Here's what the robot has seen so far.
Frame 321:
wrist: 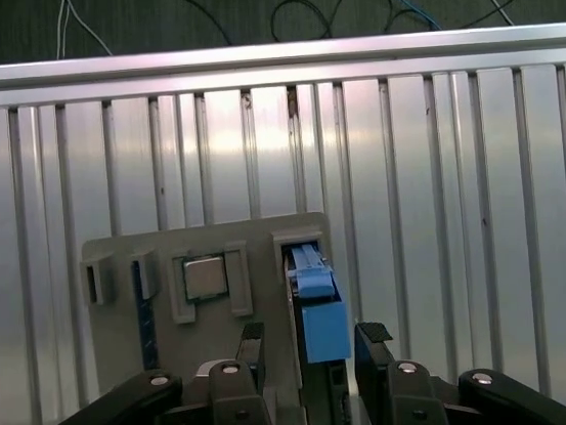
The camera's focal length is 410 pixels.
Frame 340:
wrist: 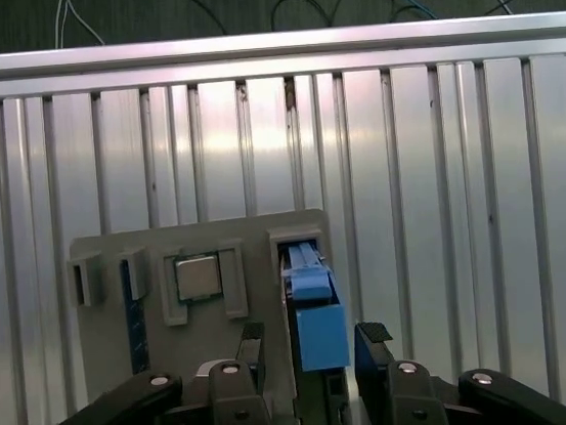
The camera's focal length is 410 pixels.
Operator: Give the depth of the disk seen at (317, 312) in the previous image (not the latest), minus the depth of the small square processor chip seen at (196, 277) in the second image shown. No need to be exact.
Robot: -125 mm
